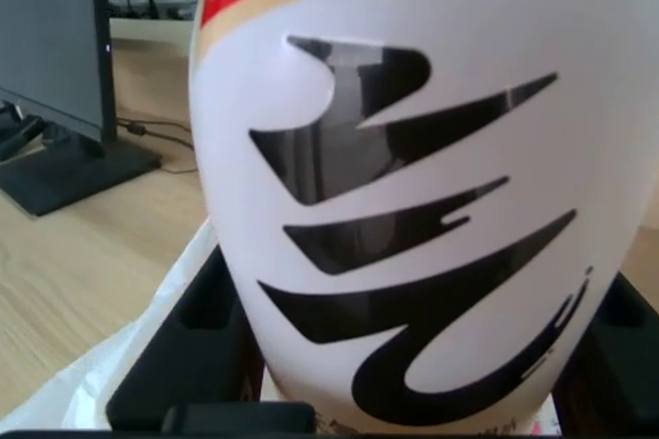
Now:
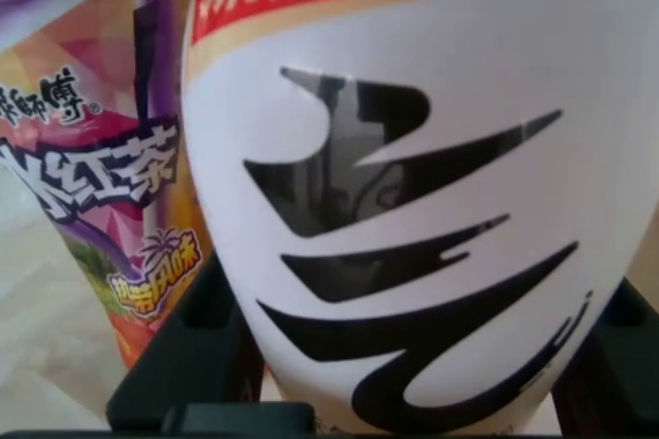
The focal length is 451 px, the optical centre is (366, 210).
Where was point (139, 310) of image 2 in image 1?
hidden
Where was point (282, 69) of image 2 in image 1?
moved
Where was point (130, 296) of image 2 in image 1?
hidden
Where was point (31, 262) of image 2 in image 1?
hidden
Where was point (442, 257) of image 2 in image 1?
moved
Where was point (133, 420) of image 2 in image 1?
on the gripper
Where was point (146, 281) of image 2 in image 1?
hidden
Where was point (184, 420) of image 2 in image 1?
on the gripper
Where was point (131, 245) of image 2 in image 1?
hidden
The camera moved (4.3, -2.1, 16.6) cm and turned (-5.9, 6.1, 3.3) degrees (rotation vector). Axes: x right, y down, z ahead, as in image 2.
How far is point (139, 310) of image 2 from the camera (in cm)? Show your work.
Same point in image 1: hidden, so can't triangulate
Depth by eye ≈ 15.6 cm
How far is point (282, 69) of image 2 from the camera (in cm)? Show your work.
Same point in image 1: it moved, so can't triangulate
Depth by eye ≈ 4.7 cm
